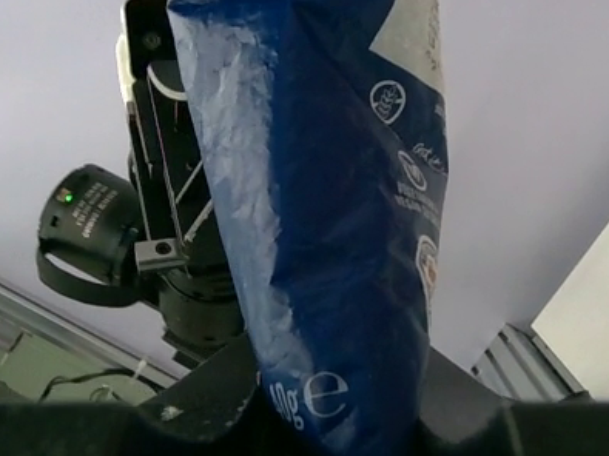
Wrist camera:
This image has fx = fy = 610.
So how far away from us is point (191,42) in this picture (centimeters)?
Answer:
8.5
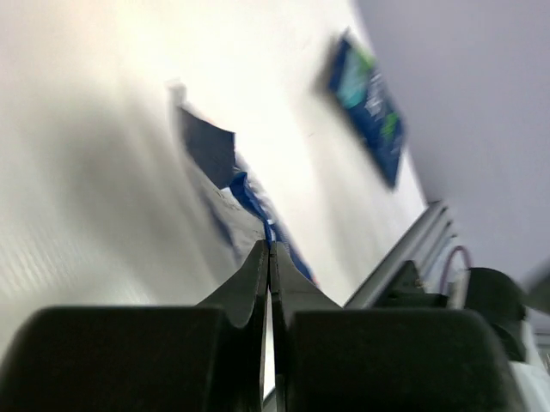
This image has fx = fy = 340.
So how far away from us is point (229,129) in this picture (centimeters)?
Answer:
30.3
